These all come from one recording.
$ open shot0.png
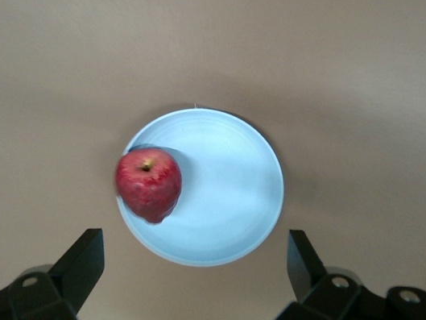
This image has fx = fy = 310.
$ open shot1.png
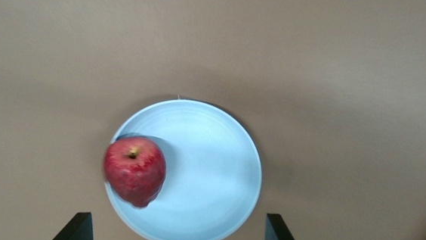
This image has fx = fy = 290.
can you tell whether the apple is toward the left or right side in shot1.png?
left
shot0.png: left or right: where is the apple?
left
